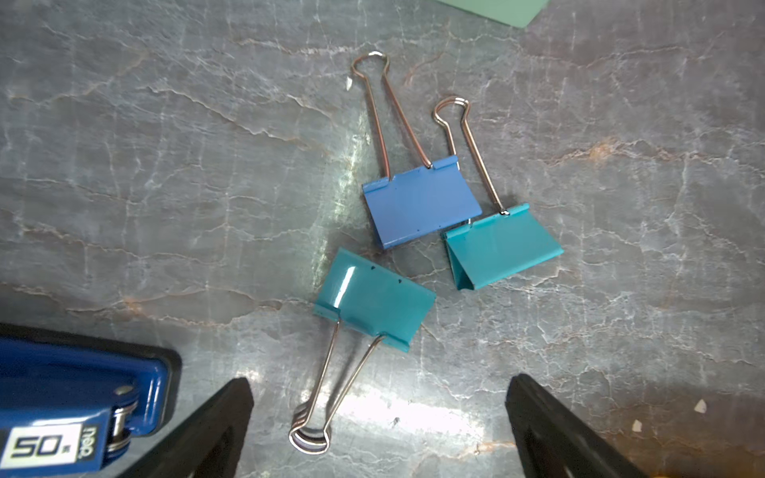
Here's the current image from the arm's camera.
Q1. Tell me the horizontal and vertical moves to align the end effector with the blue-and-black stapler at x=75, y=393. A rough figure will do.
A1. left: 12 centimeters; down: 1 centimeter

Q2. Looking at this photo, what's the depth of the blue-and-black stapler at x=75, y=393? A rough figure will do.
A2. ~10 centimeters

